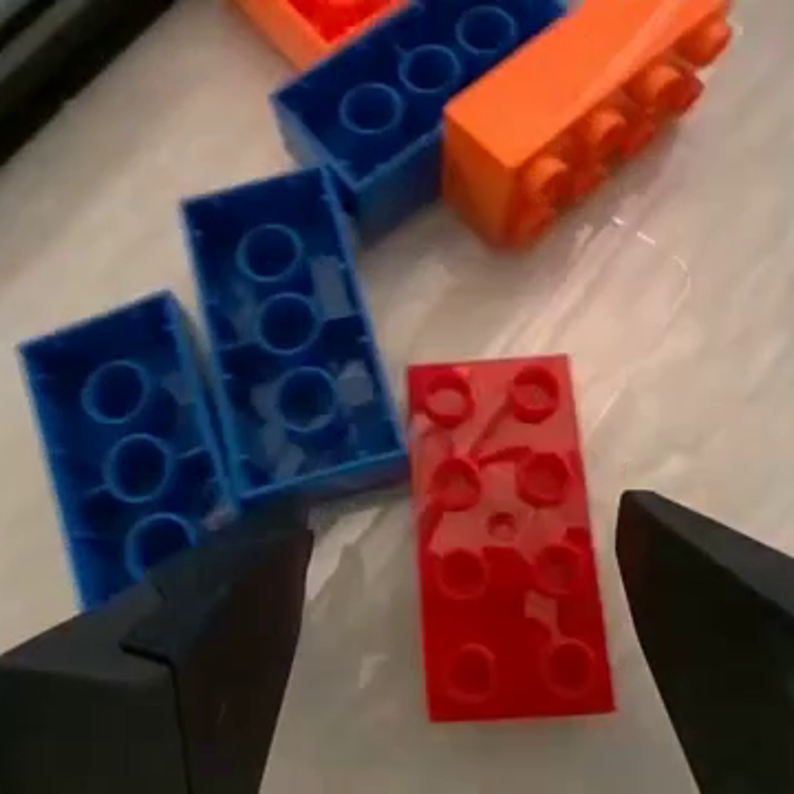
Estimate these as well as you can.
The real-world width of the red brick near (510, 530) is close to 3.1 centimeters.
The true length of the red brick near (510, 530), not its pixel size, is 6.3 centimeters.
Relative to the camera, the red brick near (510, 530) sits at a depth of 12.7 centimeters.
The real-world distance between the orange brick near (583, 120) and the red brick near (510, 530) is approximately 8.1 centimeters.
